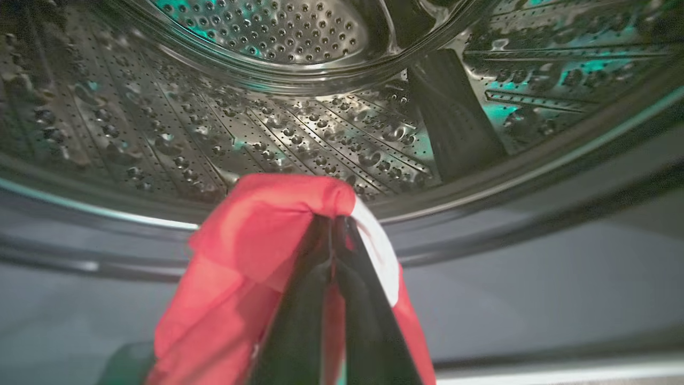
Operator: please estimate depth for the point at column 135, row 249
Report lengths in centimetres. Tell me briefly.
Robot: About 14 centimetres from the camera.
Operator: What's the length of the vector from the point at column 130, row 258 to the point at column 64, row 199, in centimetres? Tell me briefly.
Robot: Roughly 4 centimetres.
Operator: How far does the camera sit from the point at column 86, row 234, in centimetres? Answer in a sentence.
Robot: That's 13 centimetres.
Operator: What depth does the camera see the point at column 64, row 199 at, in centimetres? Tell me briefly.
Robot: Roughly 13 centimetres.
Operator: Please report the distance between the lens and the point at column 180, row 231. Report lengths in centimetres. Tell me briefly.
Robot: 16 centimetres from the camera.
